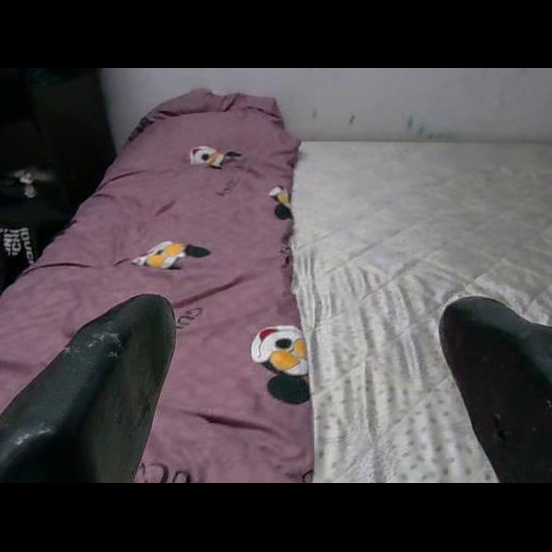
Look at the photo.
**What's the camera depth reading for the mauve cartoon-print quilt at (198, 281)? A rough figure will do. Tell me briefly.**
Approximately 69cm.

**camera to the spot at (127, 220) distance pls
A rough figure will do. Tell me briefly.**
The spot at (127, 220) sits about 89cm away.

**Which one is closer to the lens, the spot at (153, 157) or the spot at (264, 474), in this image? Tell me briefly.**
The spot at (264, 474), I think.

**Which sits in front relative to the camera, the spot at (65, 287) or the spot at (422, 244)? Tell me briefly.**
Looks like the spot at (65, 287).

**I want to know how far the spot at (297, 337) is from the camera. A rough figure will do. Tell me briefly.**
That's 59cm.

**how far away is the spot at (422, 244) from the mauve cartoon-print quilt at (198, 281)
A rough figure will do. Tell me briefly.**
~44cm

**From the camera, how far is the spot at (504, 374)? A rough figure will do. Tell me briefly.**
Estimated at 7cm.

